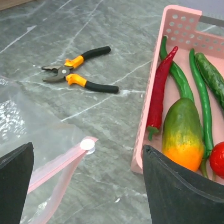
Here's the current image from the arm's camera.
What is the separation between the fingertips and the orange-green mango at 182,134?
approx. 21.7 centimeters
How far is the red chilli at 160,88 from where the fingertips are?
approx. 28.3 centimeters
